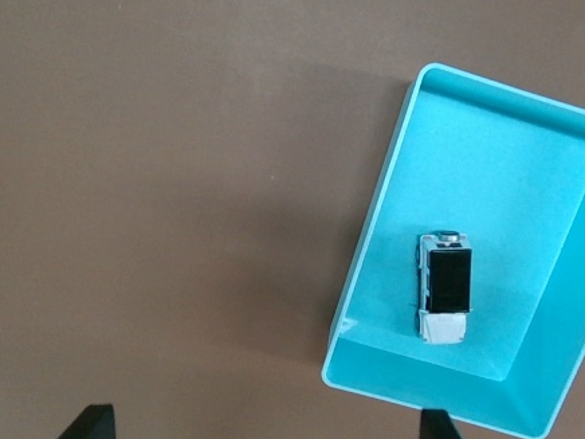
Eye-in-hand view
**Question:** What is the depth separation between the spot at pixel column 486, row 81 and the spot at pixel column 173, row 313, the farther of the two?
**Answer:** 16.6 centimetres

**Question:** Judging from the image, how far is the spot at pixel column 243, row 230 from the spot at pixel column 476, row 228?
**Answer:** 26.0 centimetres

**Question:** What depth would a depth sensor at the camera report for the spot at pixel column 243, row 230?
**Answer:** 58.5 centimetres

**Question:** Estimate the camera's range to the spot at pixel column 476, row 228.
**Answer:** 57.1 centimetres

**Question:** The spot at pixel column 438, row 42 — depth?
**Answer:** 53.5 centimetres

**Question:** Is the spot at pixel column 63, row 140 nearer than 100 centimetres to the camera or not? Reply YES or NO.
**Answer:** YES

